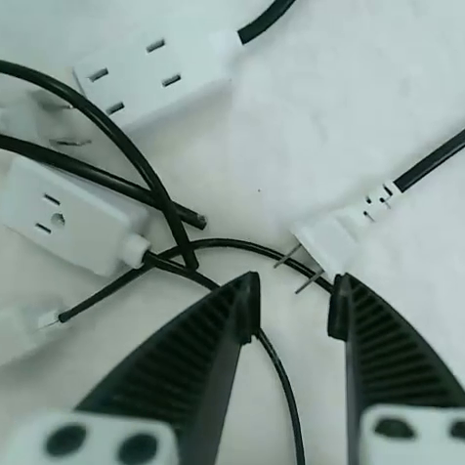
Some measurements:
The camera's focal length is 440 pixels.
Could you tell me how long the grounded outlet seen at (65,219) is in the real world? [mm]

48

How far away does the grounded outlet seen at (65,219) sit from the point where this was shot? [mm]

165

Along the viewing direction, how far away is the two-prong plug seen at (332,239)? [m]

0.170

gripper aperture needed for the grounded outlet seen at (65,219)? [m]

0.031

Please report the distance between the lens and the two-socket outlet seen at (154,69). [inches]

6.5

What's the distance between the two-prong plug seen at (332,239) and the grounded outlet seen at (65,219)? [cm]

10.1

